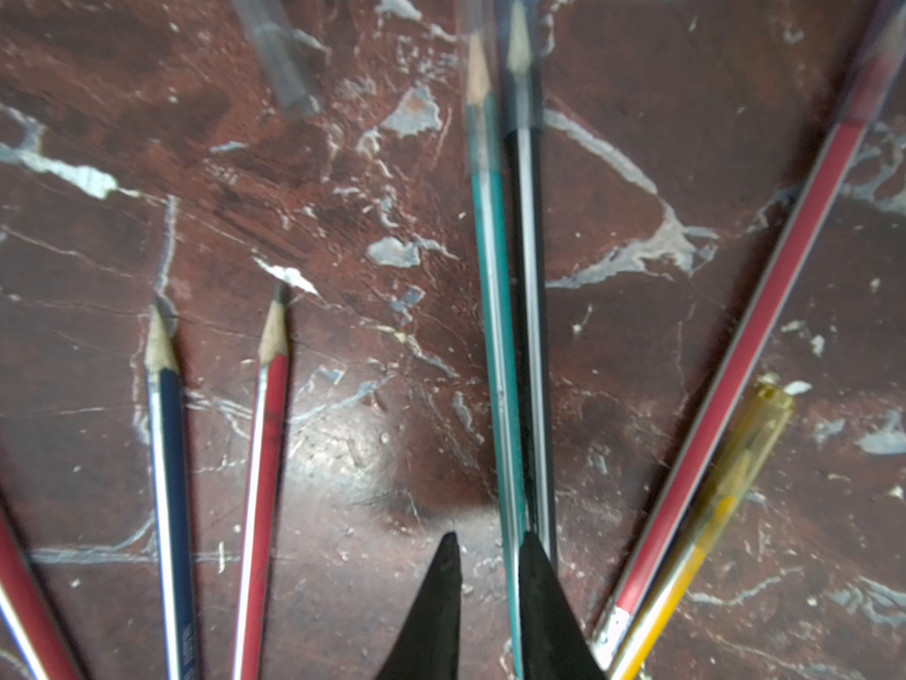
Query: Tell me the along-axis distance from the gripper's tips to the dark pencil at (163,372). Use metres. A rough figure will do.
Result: 0.02 metres.
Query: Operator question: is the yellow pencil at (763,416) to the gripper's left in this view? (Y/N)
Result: N.
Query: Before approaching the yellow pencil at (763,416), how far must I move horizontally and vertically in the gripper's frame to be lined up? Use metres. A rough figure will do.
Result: 0.08 metres right, 0.02 metres up.
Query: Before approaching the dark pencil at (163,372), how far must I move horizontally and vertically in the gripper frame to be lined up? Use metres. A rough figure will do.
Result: 0.08 metres left, 0.04 metres up.
